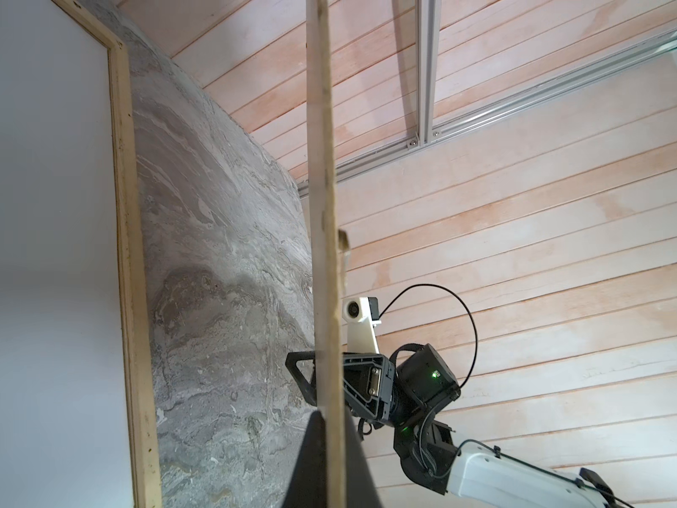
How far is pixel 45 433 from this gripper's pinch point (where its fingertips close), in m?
0.209

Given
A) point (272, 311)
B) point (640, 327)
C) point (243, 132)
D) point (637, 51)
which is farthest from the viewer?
point (637, 51)

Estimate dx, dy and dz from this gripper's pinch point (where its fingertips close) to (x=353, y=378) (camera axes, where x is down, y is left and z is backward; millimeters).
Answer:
(84, -21, -239)

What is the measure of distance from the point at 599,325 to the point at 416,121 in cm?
62.0

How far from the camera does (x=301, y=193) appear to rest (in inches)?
33.33

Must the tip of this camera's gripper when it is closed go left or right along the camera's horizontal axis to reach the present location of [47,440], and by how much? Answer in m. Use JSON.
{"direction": "left", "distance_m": 0.183}

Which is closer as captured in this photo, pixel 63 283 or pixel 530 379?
pixel 63 283

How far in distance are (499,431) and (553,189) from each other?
56.7cm

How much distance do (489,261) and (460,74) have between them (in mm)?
414

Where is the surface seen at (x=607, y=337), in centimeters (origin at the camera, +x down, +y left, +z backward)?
(17.6, -60.8, -65.9)

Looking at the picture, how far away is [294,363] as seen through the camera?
334mm

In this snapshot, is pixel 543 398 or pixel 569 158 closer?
pixel 543 398

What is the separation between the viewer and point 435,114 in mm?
736

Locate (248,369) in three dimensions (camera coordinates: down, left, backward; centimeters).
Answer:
(14.9, 12.4, -38.3)

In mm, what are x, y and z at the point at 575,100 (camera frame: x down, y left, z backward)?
(-350, -581, -730)

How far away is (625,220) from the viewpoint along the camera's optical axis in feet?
2.232

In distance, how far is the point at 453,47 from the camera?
56.6 centimetres

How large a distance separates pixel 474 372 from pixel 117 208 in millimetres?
781

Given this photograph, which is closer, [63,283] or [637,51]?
[63,283]

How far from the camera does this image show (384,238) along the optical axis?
2.674 ft

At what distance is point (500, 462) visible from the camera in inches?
14.55

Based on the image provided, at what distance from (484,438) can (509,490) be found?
1.288 feet

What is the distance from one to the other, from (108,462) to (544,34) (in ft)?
2.947

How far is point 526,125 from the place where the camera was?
2.469ft

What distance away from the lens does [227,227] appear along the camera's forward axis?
428 millimetres

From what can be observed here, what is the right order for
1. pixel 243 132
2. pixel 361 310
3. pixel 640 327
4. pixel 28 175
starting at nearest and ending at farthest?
pixel 28 175 < pixel 361 310 < pixel 243 132 < pixel 640 327

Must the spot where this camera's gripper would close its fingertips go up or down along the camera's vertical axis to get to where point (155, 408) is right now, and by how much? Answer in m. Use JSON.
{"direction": "down", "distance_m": 0.076}
